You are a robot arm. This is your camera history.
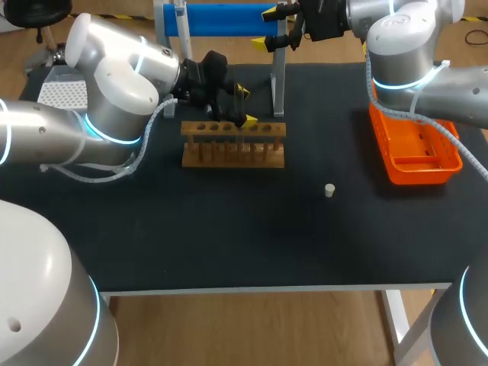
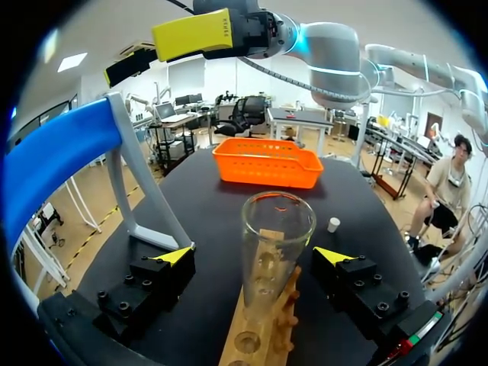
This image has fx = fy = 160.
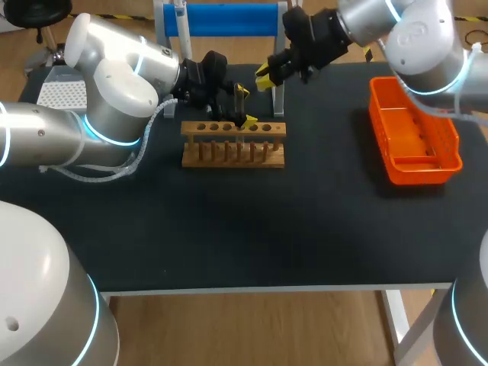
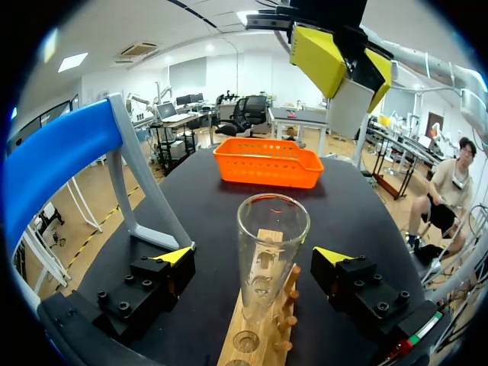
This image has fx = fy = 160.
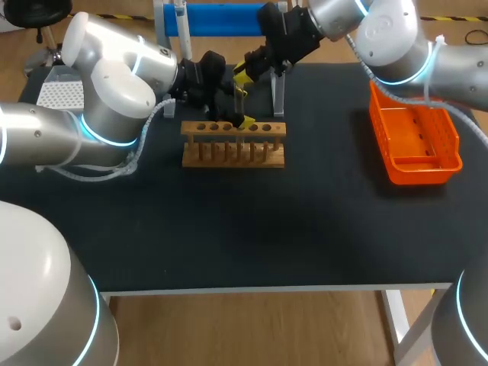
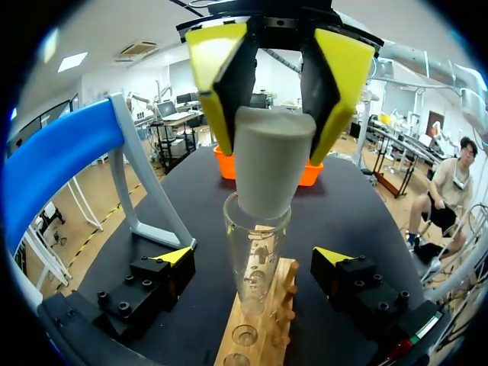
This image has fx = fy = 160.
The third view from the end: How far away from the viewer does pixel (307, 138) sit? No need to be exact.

350 centimetres

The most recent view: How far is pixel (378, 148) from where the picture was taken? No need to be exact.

315 centimetres

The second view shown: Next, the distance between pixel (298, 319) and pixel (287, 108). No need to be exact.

353 centimetres

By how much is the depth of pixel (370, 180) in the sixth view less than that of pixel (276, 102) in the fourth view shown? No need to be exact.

264 centimetres

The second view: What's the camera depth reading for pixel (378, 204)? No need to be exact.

37 centimetres

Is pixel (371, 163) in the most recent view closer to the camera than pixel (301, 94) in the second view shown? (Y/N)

Y

